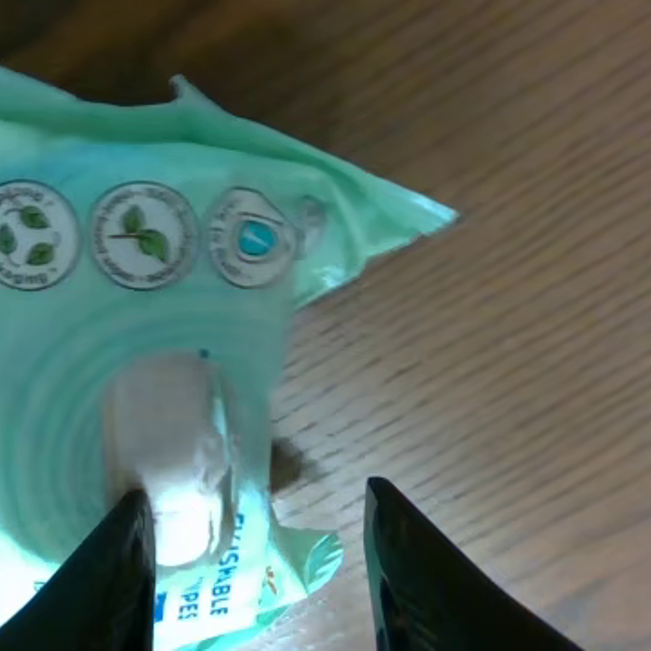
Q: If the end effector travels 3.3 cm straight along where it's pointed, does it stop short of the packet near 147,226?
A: nope
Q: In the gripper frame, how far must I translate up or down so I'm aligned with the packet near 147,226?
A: up by 4.7 cm
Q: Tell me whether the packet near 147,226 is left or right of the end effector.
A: left
